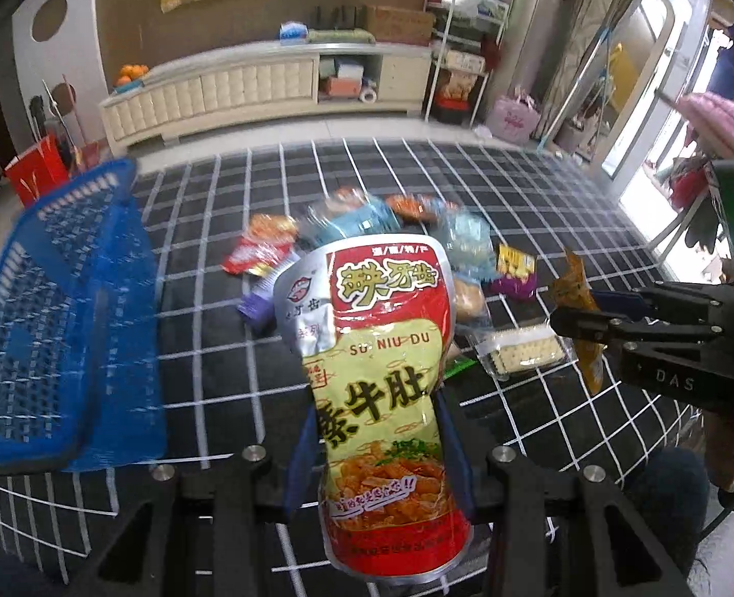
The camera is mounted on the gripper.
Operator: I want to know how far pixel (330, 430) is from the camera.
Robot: Approx. 0.095m.
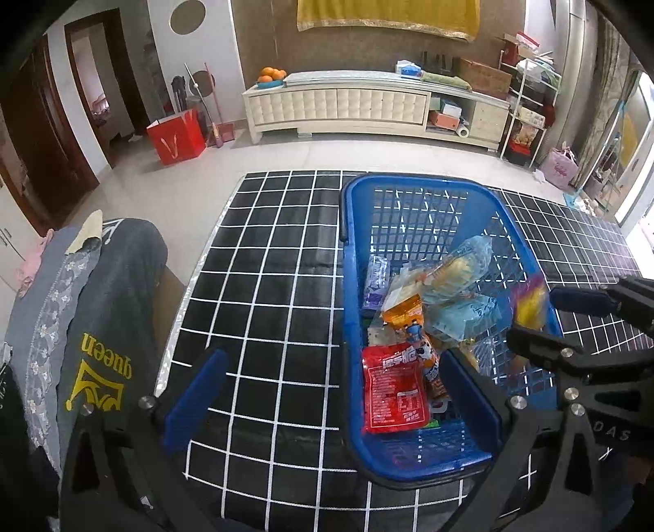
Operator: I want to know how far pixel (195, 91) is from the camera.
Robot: Approx. 1.287m.
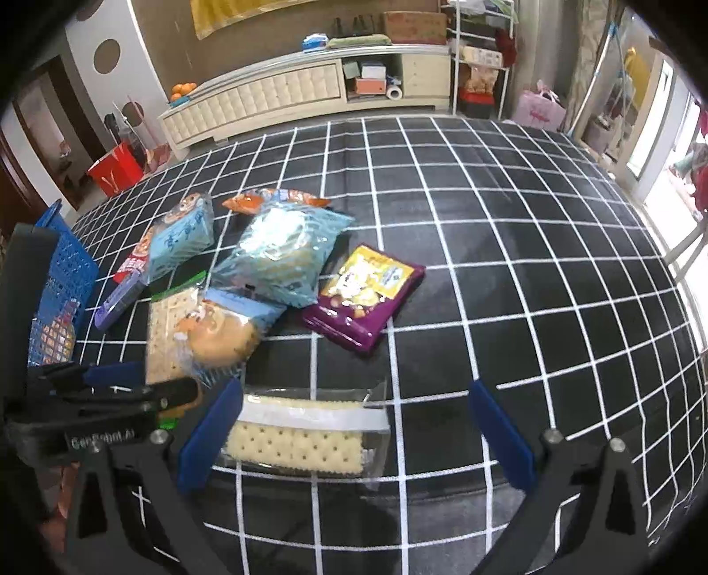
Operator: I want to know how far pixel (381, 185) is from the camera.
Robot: Approx. 0.250m.
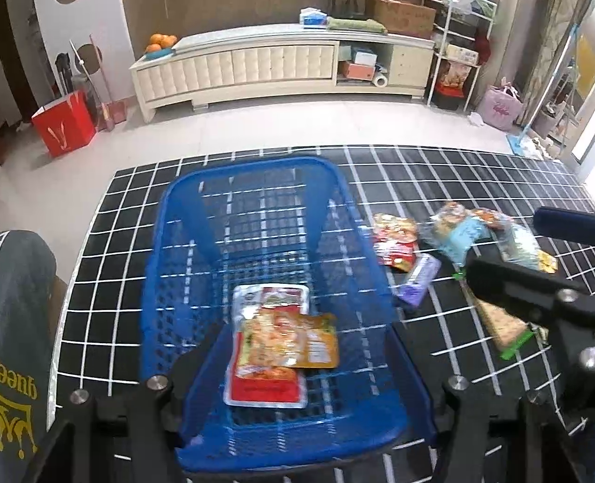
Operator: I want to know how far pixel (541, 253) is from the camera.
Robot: Approx. 0.349m.
